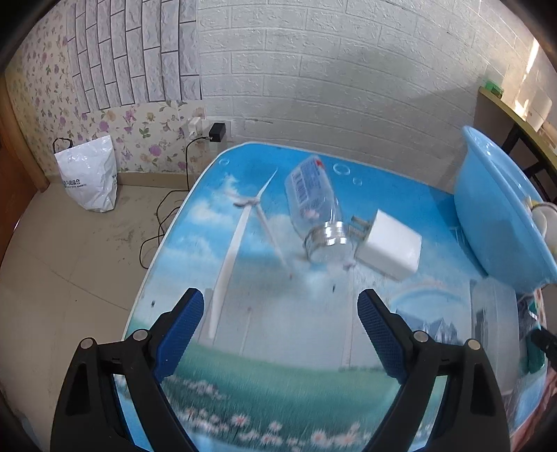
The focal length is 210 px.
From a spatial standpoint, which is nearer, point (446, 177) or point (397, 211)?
point (397, 211)

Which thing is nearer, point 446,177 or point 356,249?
point 356,249

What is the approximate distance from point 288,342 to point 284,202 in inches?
4.54

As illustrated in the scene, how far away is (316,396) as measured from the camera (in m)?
0.098

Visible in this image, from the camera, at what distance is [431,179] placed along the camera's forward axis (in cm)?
69.8

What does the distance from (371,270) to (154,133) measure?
0.876 m

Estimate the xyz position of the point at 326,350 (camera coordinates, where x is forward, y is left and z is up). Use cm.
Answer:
(11.6, -2.9, -7.3)

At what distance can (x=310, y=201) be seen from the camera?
0.146 meters

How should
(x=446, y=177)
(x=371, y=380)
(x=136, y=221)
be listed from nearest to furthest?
1. (x=371, y=380)
2. (x=446, y=177)
3. (x=136, y=221)

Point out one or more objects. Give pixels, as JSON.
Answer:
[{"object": "clear bottle", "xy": [313, 205]}]

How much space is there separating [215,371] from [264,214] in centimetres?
12.4

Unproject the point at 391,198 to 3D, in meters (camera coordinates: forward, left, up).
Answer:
(0.203, -0.118, 0.036)

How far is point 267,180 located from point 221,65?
0.535 metres

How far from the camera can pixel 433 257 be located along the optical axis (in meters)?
0.163

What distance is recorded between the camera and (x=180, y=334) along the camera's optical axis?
76mm

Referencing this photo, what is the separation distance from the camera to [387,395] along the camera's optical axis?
9.6cm

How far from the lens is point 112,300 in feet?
1.986

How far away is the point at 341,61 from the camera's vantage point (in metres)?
0.428
